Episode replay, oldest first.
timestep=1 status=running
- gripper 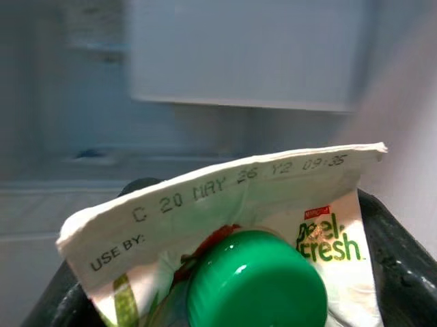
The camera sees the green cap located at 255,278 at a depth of 6 cm.
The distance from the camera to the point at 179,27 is 16 cm.
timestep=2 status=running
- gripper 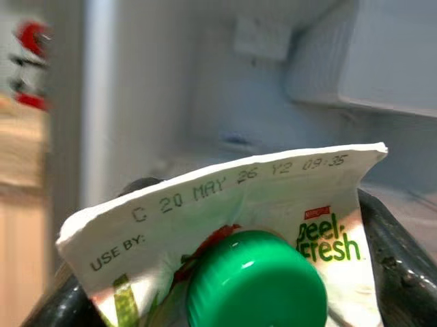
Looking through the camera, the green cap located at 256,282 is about 6 cm away.
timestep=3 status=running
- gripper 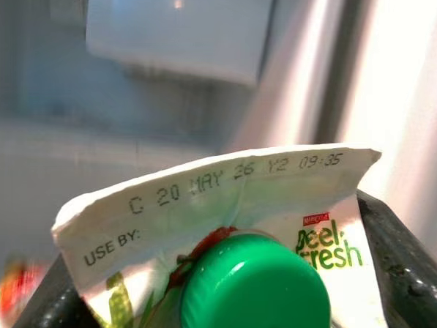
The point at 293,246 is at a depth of 8 cm.
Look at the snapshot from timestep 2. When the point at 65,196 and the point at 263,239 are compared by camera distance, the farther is the point at 65,196.
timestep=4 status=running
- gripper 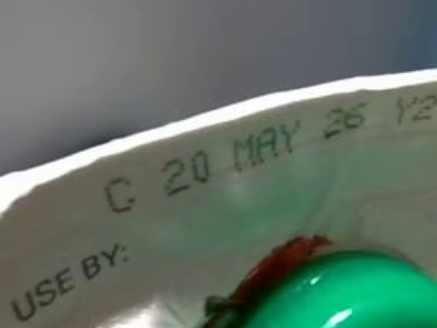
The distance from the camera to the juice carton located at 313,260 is 7 cm.
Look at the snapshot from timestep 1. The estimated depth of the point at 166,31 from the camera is 16 cm.
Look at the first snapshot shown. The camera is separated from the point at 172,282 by 6 cm.
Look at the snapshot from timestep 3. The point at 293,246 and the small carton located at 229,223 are 2 cm apart.
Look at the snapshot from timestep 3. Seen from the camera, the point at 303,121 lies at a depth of 26 cm.
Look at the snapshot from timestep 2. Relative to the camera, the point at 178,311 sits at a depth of 7 cm.
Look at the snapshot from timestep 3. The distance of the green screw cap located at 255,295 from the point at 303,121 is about 22 cm.
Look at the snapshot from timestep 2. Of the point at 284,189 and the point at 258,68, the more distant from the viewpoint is the point at 258,68.
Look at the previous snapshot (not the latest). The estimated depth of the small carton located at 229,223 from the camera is 7 cm.
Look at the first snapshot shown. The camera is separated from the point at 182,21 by 16 cm.
